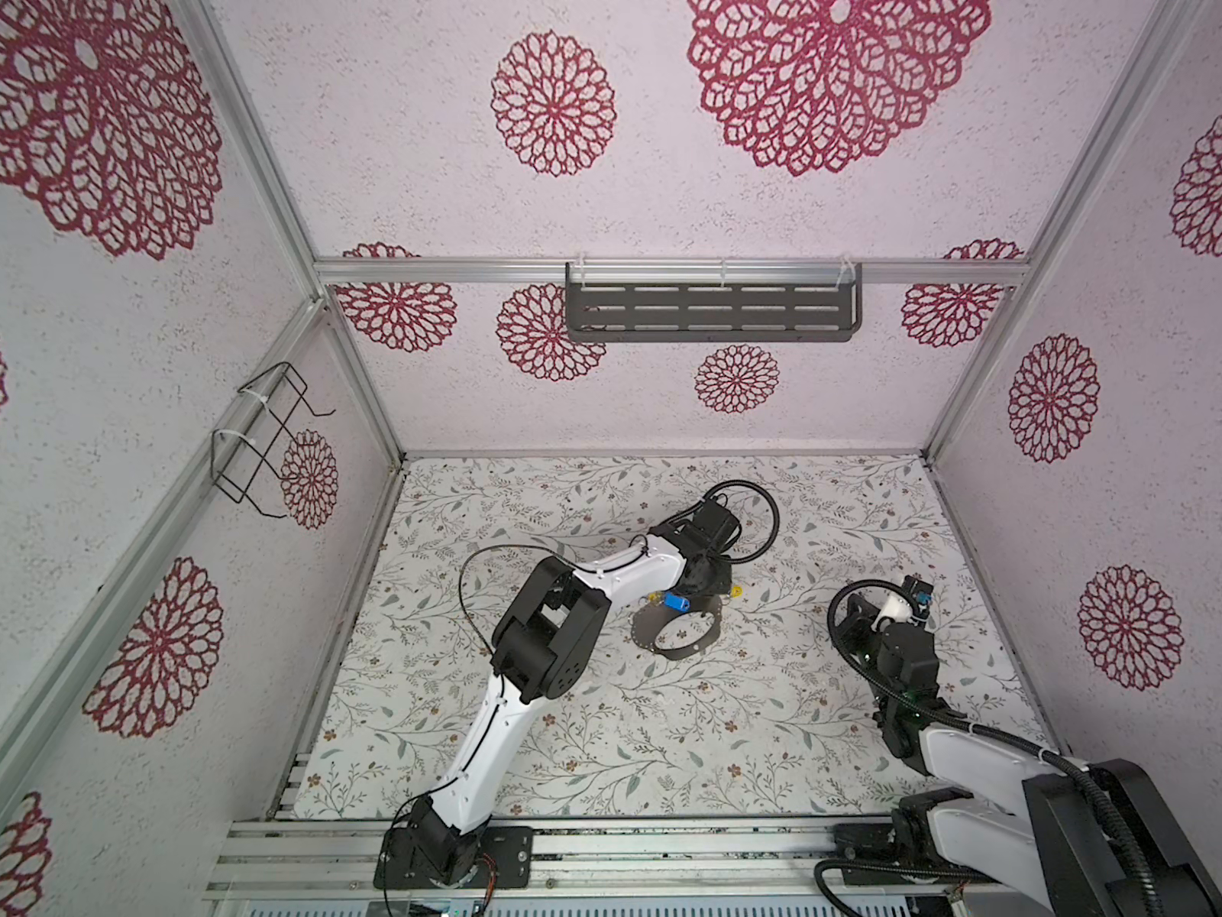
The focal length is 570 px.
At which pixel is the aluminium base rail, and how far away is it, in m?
(282, 861), 0.769 m
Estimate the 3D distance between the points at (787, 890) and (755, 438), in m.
0.84
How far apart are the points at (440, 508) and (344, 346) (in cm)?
34.4
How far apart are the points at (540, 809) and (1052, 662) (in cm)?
85.4
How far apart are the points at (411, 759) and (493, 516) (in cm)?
45.9
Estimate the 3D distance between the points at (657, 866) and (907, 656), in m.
0.43
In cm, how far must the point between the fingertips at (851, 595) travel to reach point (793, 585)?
14.7
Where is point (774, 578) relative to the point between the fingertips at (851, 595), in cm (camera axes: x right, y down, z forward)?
-8.8, -1.0, 14.7
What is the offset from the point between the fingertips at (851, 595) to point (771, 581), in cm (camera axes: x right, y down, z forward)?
-9.5, -0.3, 14.4
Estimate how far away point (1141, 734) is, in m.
0.78
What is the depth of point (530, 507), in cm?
114.7
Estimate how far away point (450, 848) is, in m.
0.64
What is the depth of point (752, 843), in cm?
78.4
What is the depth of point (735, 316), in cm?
95.9
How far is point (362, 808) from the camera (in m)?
0.80
